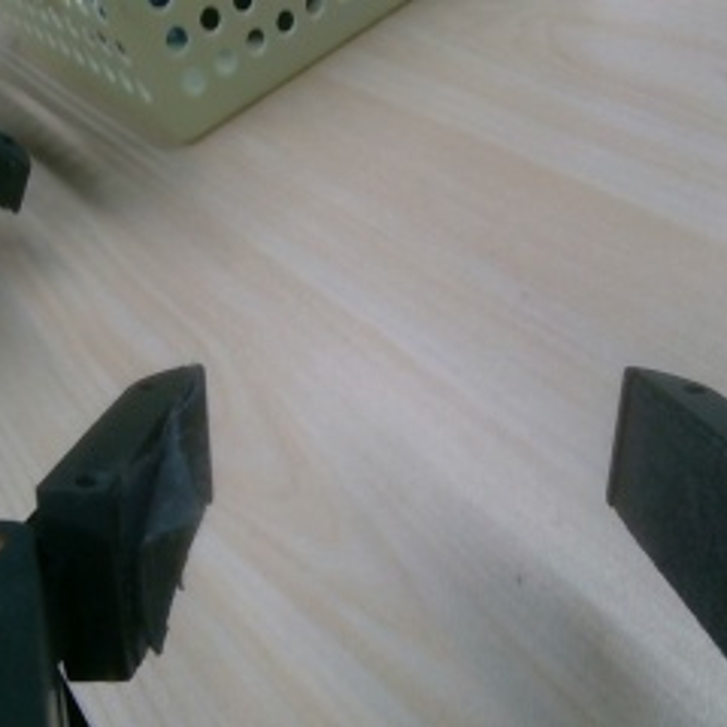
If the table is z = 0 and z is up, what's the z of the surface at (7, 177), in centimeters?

Measured up from the table, the surface at (7, 177) is at 2.7 centimeters.

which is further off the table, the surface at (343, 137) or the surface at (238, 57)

Of the surface at (343, 137) and the surface at (238, 57), the surface at (238, 57) is higher.

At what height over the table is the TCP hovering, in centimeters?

To bring its tips level with the table, the hand must descend 4.4 centimeters.

